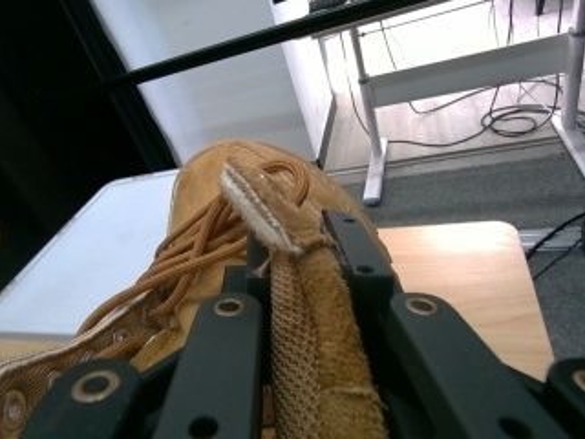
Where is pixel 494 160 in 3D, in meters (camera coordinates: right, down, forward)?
(0.815, -0.241, 1.655)

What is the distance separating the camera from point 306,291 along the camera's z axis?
79 mm

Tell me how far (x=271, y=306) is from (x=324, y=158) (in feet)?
6.445

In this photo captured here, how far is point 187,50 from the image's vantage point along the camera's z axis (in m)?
1.659

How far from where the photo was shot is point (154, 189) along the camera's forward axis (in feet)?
1.613

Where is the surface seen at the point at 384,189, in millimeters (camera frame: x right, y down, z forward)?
(388, -128, 1710)

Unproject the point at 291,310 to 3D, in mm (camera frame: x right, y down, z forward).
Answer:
(0, 17, 77)

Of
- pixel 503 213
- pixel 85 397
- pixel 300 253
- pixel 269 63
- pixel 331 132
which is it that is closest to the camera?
pixel 85 397

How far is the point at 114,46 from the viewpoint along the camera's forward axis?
1633mm

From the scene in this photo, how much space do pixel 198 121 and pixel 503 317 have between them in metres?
1.721

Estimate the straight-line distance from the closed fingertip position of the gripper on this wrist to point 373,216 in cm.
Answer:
151.0

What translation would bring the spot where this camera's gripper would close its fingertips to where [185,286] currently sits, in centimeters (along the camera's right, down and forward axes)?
(-4.5, 2.1, 4.7)

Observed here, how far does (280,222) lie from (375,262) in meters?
0.023

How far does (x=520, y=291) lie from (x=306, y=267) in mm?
430

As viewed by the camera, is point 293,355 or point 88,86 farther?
point 88,86

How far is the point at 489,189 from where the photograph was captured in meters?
1.530

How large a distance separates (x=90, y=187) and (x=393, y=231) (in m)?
1.372

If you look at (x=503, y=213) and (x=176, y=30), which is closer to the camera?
(x=503, y=213)

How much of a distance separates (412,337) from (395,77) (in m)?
1.757

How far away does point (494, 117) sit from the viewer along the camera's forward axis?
1891 mm

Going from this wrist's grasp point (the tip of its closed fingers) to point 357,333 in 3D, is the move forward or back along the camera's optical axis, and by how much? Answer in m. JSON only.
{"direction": "back", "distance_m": 0.038}

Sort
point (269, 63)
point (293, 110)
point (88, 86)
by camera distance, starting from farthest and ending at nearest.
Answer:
1. point (293, 110)
2. point (269, 63)
3. point (88, 86)

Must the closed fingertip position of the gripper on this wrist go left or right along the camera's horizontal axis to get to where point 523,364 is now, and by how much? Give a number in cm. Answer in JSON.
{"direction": "right", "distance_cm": 20.9}

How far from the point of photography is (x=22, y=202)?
1.371 meters

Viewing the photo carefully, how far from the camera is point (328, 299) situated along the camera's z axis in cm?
7.8

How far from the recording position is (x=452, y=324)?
68 mm

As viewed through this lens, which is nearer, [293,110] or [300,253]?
[300,253]
